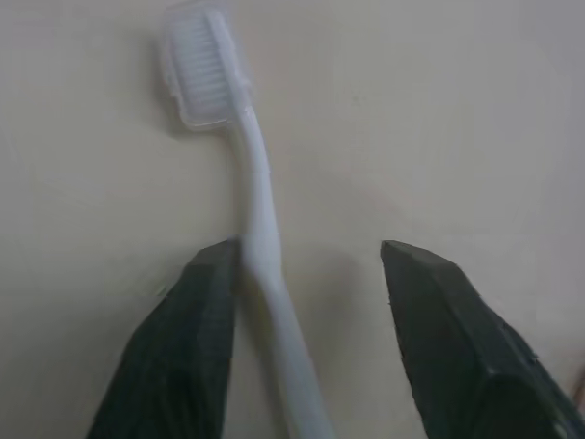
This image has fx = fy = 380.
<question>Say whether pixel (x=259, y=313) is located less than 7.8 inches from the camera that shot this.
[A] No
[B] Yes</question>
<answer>[B] Yes</answer>
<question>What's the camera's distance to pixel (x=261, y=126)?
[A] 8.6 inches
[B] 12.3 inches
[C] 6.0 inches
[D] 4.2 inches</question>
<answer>[D] 4.2 inches</answer>
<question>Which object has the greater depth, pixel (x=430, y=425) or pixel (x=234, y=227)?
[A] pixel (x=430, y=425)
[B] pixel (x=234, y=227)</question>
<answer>[B] pixel (x=234, y=227)</answer>
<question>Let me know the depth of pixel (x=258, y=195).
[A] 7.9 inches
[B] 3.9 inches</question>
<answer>[B] 3.9 inches</answer>
